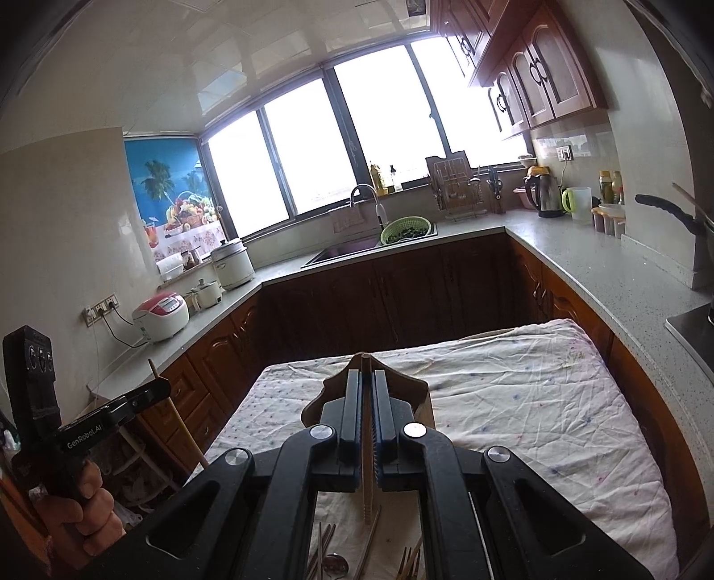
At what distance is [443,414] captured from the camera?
1.358 feet

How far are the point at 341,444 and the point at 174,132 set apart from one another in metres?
2.760

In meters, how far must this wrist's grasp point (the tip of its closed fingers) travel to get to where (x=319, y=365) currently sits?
0.556

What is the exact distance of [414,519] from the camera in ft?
0.866

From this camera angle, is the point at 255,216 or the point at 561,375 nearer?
the point at 561,375

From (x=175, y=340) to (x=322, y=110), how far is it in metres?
1.923

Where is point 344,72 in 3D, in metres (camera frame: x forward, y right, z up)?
(1.574, -0.141, 1.829)

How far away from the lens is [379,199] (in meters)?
1.773

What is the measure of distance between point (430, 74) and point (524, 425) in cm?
222.6

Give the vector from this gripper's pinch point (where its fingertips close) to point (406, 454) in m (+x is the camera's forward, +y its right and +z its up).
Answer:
(-0.059, 0.012, -0.006)

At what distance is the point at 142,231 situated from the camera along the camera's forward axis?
1.318 metres

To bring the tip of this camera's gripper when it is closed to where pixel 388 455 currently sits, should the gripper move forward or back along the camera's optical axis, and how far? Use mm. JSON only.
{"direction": "back", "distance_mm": 60}

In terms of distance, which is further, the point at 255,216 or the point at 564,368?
the point at 255,216

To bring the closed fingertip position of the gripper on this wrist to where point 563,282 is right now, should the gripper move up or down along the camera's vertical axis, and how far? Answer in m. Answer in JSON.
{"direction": "up", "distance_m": 0.106}

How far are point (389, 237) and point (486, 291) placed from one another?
2.162 feet

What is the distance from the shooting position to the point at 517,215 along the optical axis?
4.292 feet

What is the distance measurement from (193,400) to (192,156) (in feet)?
6.985

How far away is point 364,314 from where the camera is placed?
1.565 metres

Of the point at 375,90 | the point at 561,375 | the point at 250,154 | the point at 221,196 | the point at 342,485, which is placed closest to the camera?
the point at 342,485

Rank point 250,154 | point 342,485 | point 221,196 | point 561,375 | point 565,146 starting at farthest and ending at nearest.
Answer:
point 221,196 → point 250,154 → point 565,146 → point 561,375 → point 342,485

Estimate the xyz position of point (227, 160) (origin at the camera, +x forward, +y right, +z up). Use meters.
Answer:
(2.063, -1.252, 1.346)

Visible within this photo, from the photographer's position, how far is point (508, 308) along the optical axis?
4.367 feet

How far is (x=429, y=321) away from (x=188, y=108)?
2.396 m

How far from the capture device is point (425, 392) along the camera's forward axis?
0.976 feet

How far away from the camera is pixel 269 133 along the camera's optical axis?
6.223ft

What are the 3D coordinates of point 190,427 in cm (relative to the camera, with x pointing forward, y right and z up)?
(95.3, -76.1, -53.3)

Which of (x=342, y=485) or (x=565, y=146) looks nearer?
(x=342, y=485)
